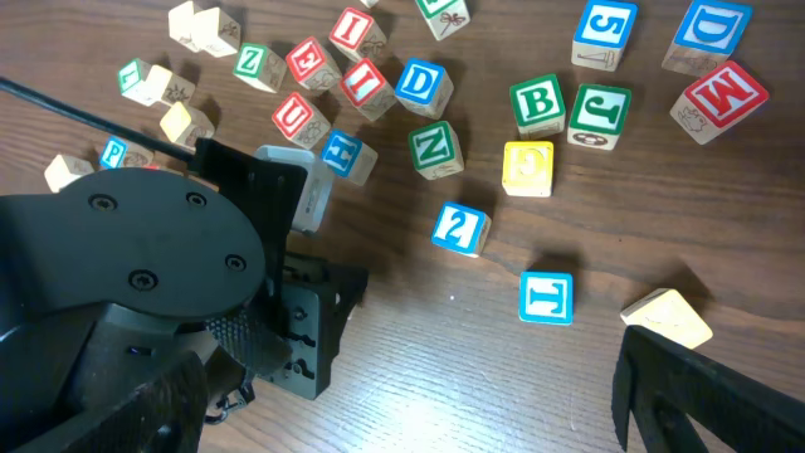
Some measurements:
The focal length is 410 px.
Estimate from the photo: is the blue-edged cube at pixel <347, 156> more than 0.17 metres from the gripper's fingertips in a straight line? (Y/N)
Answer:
Y.
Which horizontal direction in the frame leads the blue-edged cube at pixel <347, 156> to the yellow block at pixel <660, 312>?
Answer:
right
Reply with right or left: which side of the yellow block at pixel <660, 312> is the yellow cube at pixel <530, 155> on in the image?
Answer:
left
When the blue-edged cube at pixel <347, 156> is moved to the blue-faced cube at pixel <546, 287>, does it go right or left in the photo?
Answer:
right
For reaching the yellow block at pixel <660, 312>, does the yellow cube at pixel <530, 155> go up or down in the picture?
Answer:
down
